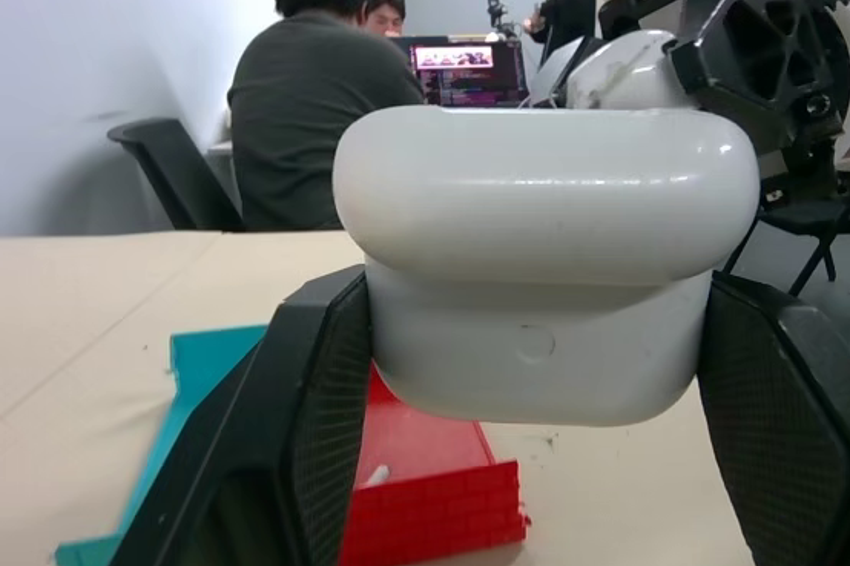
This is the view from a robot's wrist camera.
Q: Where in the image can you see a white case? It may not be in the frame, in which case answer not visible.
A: (545, 207)
